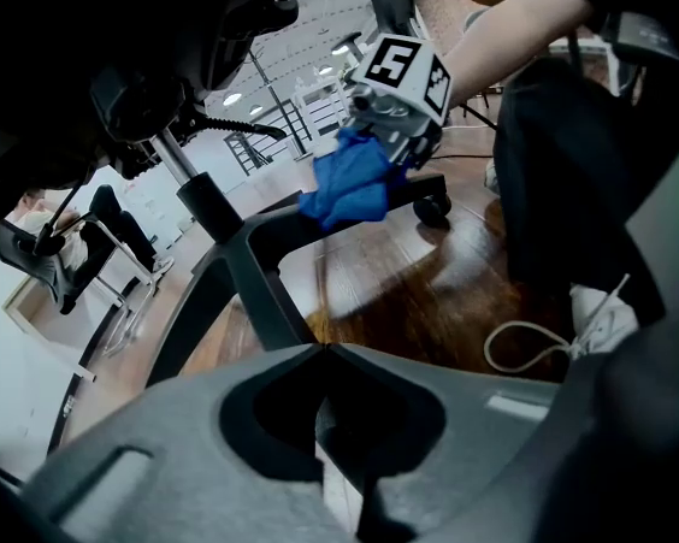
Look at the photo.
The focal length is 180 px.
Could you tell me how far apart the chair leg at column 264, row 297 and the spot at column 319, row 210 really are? 12.1 centimetres.
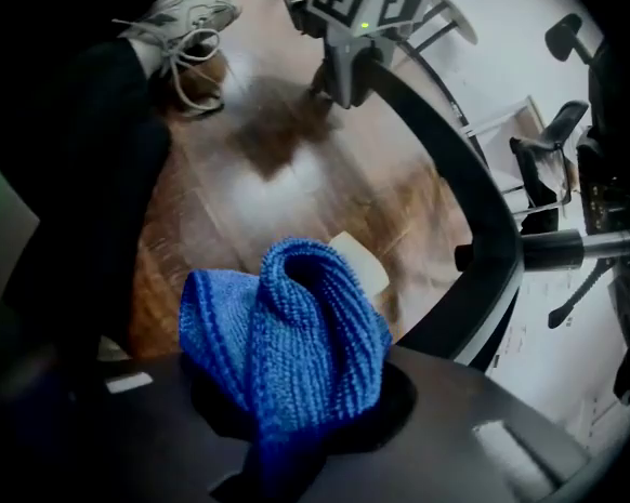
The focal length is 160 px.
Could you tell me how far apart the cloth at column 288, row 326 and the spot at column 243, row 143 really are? 18.1 centimetres.
